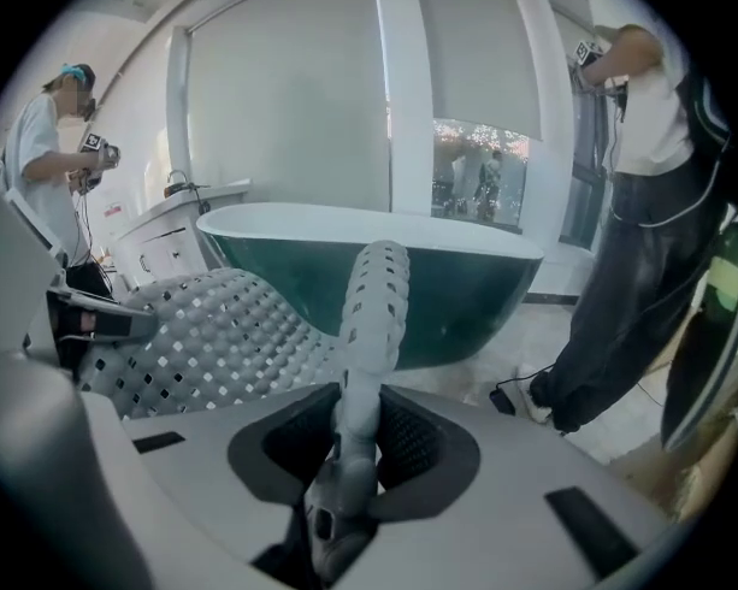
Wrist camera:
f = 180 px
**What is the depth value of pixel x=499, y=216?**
about 117.9cm

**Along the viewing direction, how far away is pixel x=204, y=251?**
about 62.3cm

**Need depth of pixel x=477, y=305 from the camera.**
about 49.4cm

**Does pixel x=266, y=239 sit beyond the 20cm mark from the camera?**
yes

